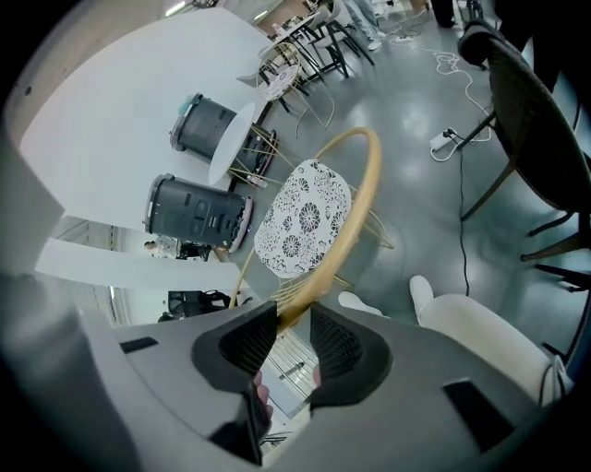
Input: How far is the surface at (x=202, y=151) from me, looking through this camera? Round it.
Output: 43 inches
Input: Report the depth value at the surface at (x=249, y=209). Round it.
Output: 60 inches
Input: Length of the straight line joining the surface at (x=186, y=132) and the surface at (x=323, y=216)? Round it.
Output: 56 inches
